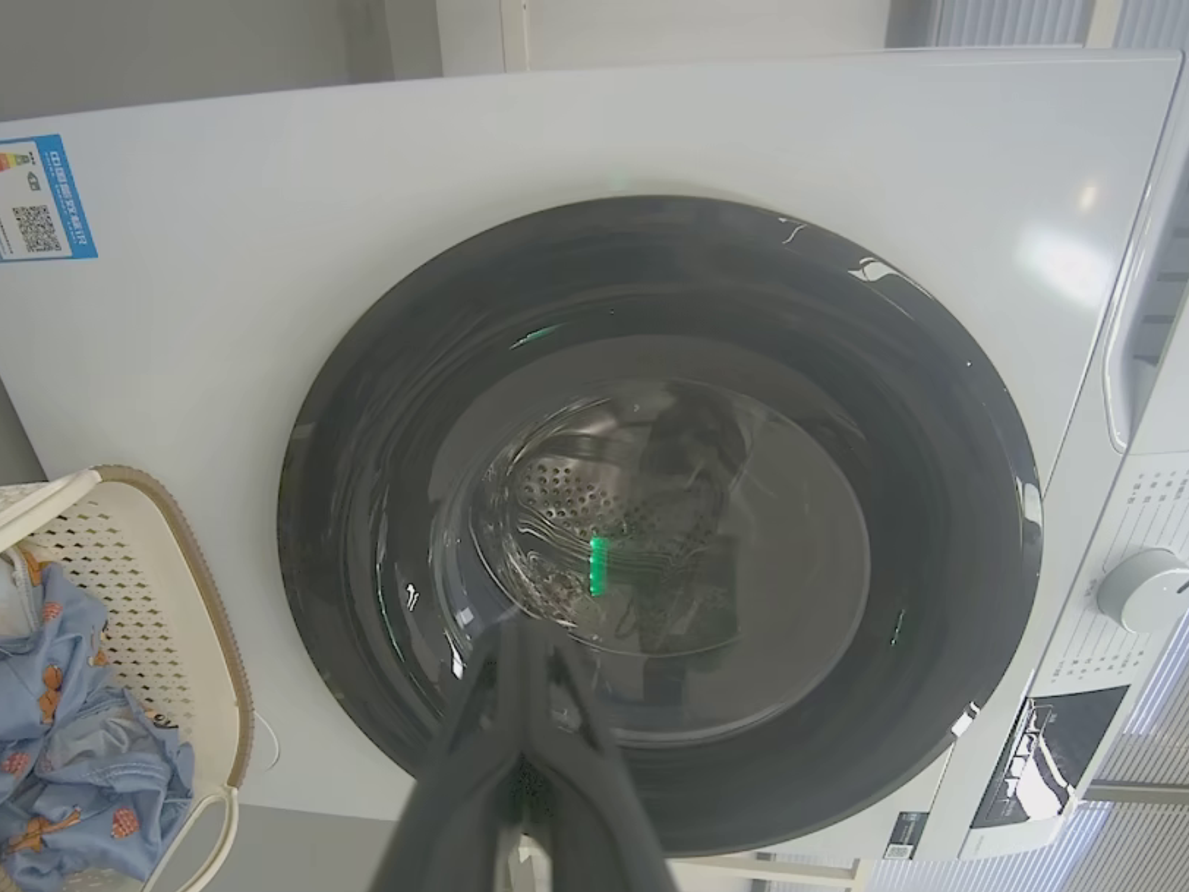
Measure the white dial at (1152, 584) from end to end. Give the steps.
Real span ~ 5.0 cm
Edge pixels: (1120, 622), (1176, 557)
Span in pixels = sqrt((1176 - 1120)**2 + (622 - 557)**2) = 86 px
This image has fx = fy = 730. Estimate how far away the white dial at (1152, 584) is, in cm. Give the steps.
Depth = focal length * real span / span in pixels = 730 * 5.0 / 86 = 42.4 cm
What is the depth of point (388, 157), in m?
0.371
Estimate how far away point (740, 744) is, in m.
0.524
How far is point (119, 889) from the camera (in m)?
0.477
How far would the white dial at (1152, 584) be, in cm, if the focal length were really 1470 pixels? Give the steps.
Depth = focal length * real span / span in pixels = 1470 * 5.0 / 86 = 85.5 cm
